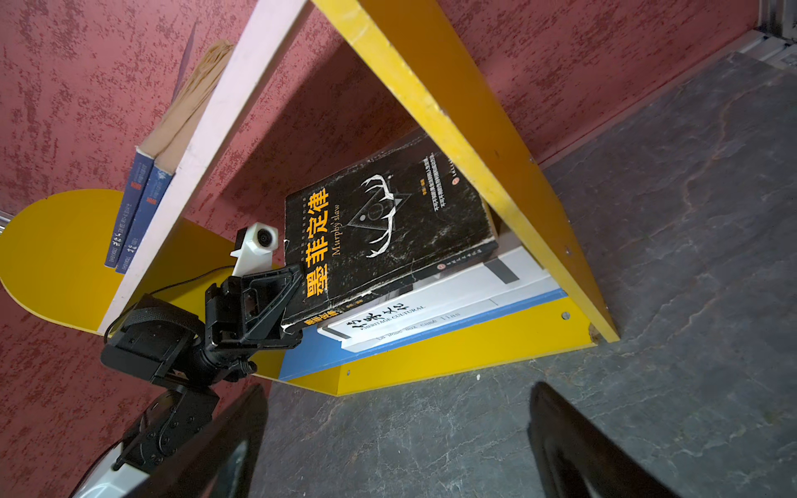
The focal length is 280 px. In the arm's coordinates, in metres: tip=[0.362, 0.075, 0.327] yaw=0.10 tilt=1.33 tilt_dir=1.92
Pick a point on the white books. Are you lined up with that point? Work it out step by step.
White books: at (431, 302)
Where the gripper would land if lowered straight down: (633, 486)
Gap right in the picture ≈ -0.064 m
Gap up in the picture ≈ 0.119 m
Picture right, in the arm's axes = (cos(yaw), sin(yaw)) = (cos(0.10), sin(0.10)) = (0.995, 0.100)
Picture up, in the arm's axes = (-sin(yaw), cos(yaw)) = (-0.100, 0.995)
Move = gap right * picture right + gap up * picture up = -0.064 * (0.995, 0.100) + 0.119 * (-0.100, 0.995) = (-0.076, 0.112) m
Goal = tip + move = (0.362, 0.075) + (-0.076, 0.112) = (0.286, 0.187) m
Distance to move = sqrt((-0.076)^2 + 0.112^2) = 0.135 m
Lined up (within 0.02 m)? 0.135 >= 0.02, so no
